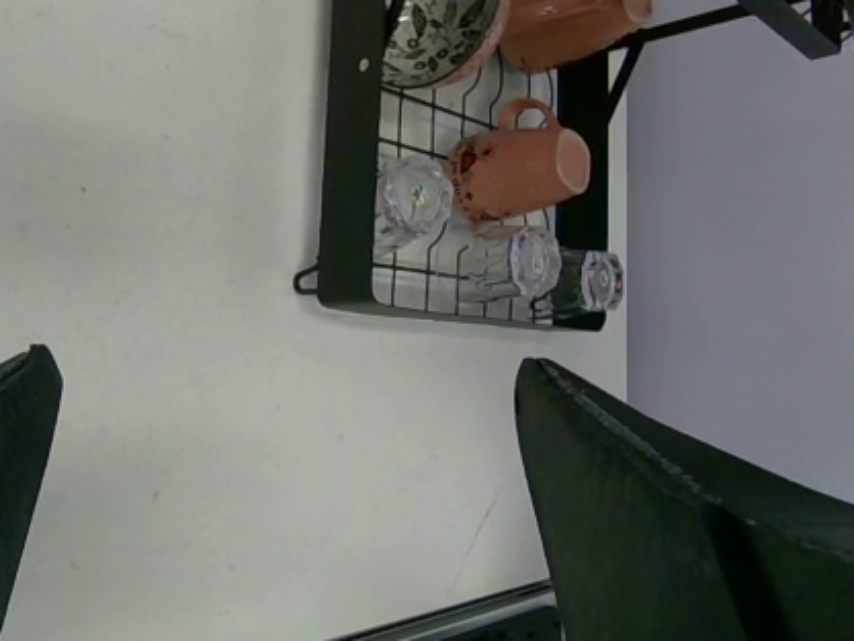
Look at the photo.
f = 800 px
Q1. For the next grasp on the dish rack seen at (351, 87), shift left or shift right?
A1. Right

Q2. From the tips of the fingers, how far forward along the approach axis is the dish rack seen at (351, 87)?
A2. 34.0 centimetres

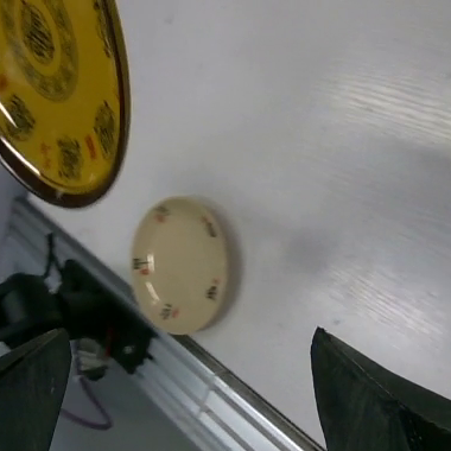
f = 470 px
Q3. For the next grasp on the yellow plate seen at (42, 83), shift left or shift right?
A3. Left

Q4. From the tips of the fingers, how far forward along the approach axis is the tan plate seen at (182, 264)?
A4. 27.3 centimetres

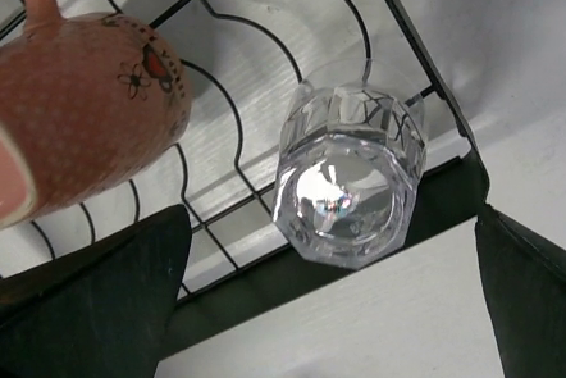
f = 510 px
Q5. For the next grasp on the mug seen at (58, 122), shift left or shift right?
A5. Left

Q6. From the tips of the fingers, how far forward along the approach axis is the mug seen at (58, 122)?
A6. 2.7 centimetres

